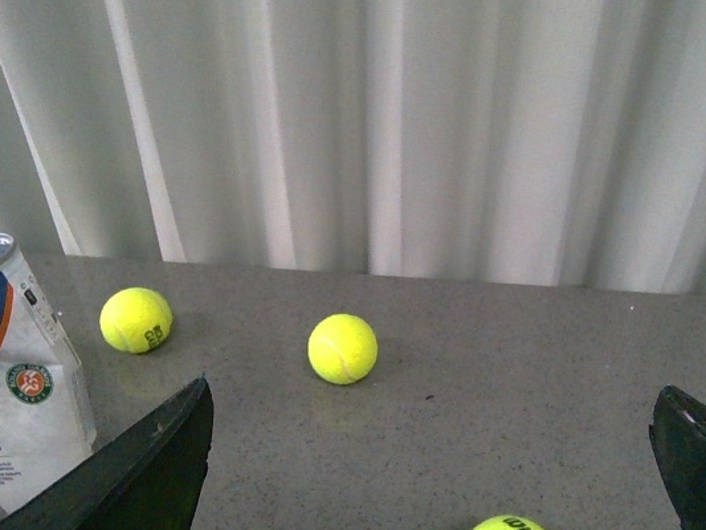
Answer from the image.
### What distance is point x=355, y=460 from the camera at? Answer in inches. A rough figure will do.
Roughly 17in.

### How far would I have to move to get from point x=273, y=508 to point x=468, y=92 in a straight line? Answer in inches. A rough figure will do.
Roughly 19in.

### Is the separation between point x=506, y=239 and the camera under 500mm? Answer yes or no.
No.

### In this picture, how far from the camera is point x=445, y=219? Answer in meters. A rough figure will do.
Roughly 0.69m.

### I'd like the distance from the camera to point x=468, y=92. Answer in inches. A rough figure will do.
Roughly 24in.

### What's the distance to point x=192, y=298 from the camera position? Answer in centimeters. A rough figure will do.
Roughly 67cm.

